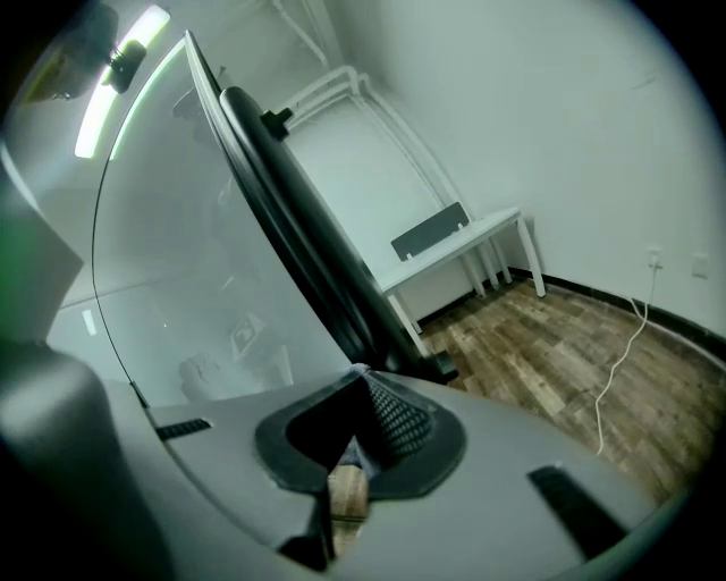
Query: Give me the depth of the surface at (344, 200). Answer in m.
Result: 1.615m
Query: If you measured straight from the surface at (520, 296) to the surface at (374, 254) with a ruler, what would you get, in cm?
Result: 139.8cm
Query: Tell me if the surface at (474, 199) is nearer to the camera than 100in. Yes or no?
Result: yes
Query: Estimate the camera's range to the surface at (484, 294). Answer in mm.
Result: 1540mm
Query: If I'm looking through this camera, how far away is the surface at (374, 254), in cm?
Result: 171.4cm
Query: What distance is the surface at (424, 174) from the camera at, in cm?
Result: 146.7cm
